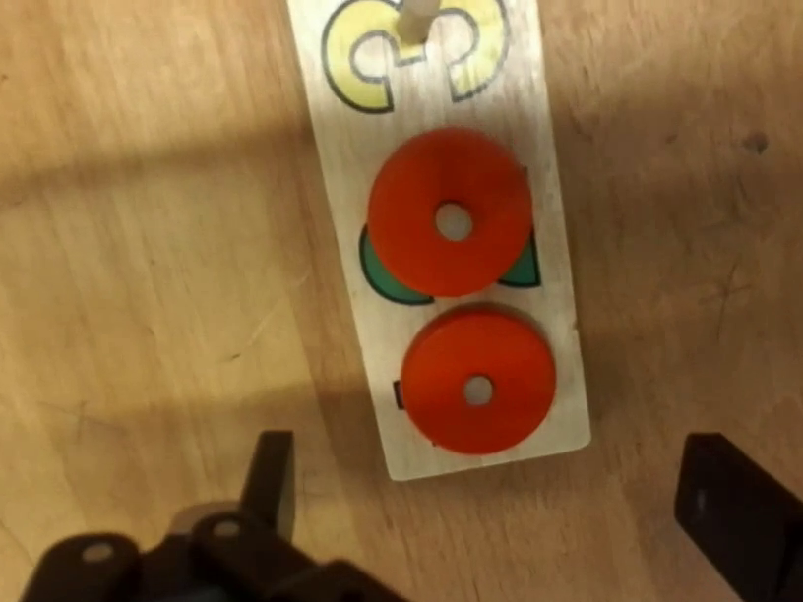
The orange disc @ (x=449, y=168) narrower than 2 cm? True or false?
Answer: false
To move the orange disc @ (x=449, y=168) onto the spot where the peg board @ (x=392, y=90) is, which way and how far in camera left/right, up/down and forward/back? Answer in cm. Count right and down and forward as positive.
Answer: -1.1, -2.3, +1.6
